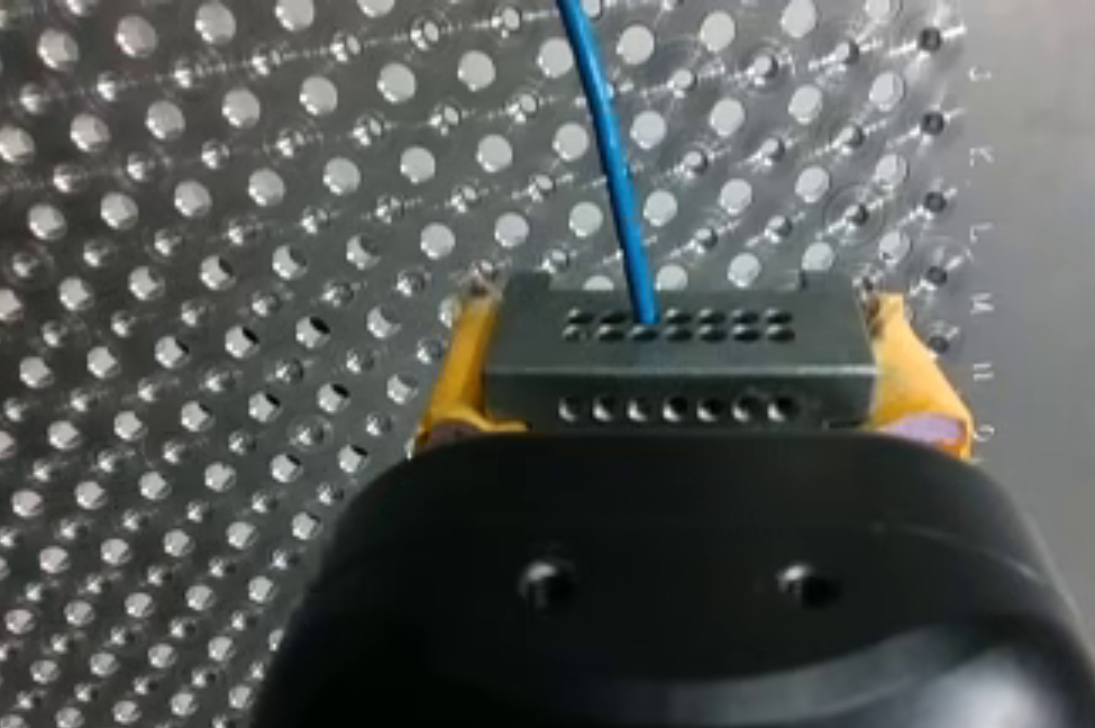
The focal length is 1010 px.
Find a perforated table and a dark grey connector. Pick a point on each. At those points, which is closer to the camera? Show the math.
Perforated table: at (136, 254), depth ~ 27.1 cm
Dark grey connector: at (685, 345), depth ~ 11.4 cm
Compare the depths: 11.4 < 27.1
Answer: dark grey connector
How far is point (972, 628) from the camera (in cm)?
6.2
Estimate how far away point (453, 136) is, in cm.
25.8
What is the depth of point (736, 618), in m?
0.063
